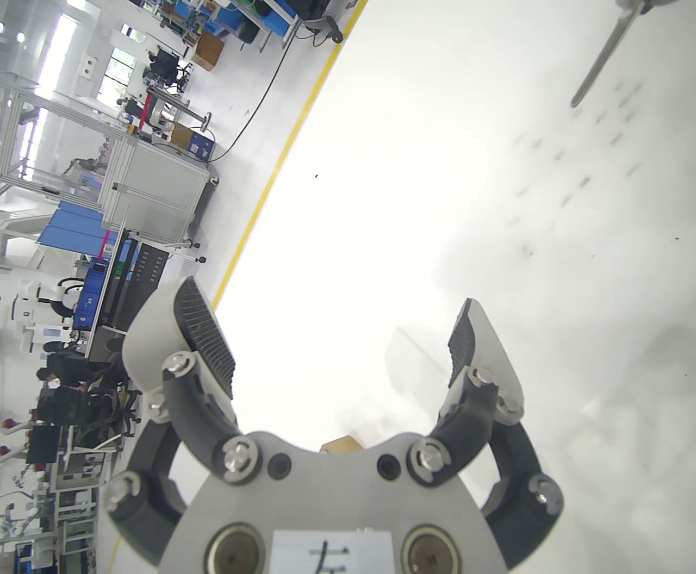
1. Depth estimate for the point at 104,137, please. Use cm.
229.5 centimetres
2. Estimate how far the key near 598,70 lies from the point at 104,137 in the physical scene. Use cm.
345.9 centimetres
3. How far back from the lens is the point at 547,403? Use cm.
14.1 centimetres
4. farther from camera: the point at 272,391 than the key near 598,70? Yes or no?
yes
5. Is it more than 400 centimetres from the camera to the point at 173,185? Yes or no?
no
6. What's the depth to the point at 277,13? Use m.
2.161 metres
